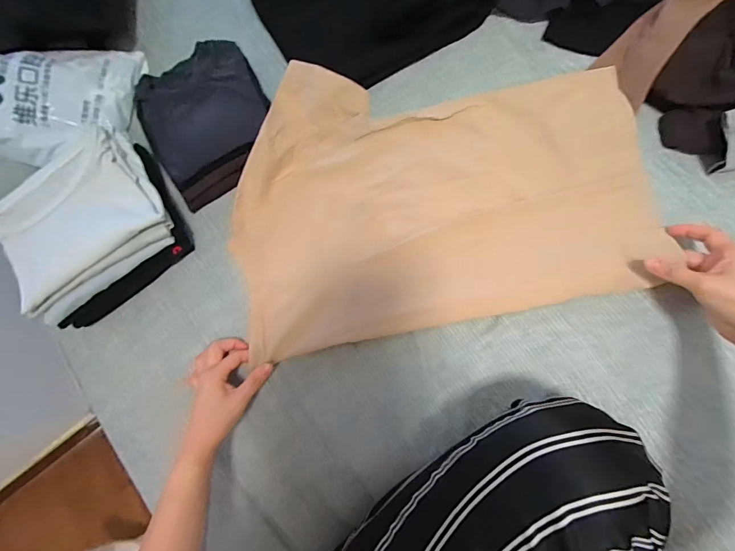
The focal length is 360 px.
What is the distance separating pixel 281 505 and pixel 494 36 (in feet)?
2.341

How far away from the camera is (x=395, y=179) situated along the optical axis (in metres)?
0.483

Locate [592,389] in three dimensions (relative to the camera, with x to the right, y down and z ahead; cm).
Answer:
(26.7, 13.4, 42.1)

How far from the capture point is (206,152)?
0.513 metres

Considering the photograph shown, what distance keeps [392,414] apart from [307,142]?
390mm

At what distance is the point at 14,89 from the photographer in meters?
0.527

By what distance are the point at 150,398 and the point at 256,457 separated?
0.579 ft

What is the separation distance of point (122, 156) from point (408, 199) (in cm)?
39.5

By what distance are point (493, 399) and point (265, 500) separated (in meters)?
0.331

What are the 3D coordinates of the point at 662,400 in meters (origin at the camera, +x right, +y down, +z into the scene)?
(0.339, 0.143, 0.408)

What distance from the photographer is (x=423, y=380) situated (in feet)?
1.487

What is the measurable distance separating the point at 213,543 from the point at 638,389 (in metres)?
0.555

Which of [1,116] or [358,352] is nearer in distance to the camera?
[358,352]

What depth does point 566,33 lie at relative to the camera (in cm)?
49.7

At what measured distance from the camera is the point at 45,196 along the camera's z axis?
0.455 m

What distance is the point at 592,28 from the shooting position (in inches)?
19.14

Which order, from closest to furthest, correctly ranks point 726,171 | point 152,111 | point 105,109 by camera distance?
point 726,171
point 152,111
point 105,109

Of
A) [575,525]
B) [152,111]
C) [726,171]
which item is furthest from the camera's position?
[152,111]

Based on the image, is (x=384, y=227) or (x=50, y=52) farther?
(x=50, y=52)

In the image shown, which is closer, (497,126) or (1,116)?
(497,126)

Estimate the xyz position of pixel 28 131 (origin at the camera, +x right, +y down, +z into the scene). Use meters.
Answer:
(-0.517, -0.220, 0.544)

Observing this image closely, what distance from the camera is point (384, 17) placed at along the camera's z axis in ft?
1.596

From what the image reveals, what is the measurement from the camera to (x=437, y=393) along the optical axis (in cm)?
44.7
